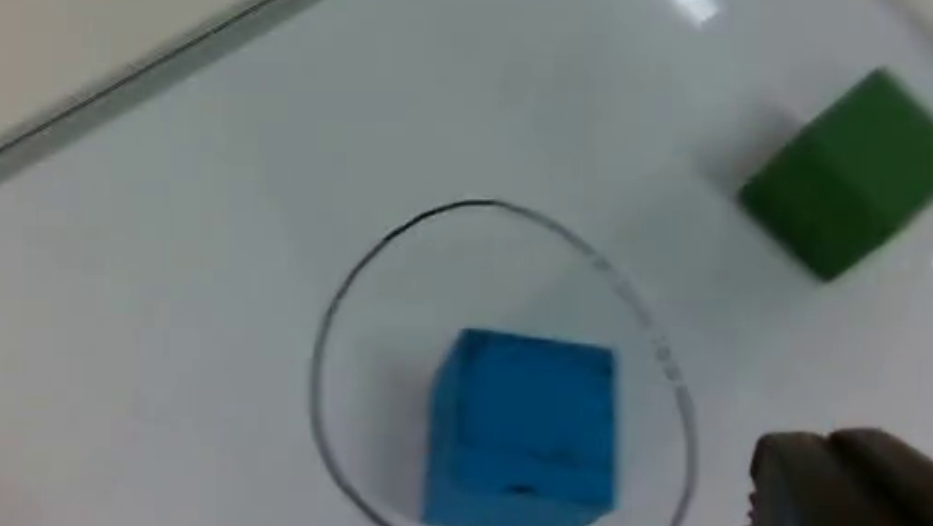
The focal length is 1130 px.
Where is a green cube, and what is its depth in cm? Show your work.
Pixel: (854, 172)
Edge pixels: (782, 244), (926, 109)
Size in pixels = √((926 − 782)² + (244 − 109)²) = 197 px
Real size ≈ 7.0 cm
Depth = focal length × real size / size in pixels = 1130 × 7.0 / 197 = 40.2 cm
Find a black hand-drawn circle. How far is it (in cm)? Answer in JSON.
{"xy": [395, 312], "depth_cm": 39.9}
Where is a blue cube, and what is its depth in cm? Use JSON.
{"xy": [522, 460], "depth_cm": 32.7}
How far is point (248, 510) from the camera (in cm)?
36.1
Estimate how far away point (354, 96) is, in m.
0.436
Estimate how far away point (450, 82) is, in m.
0.446
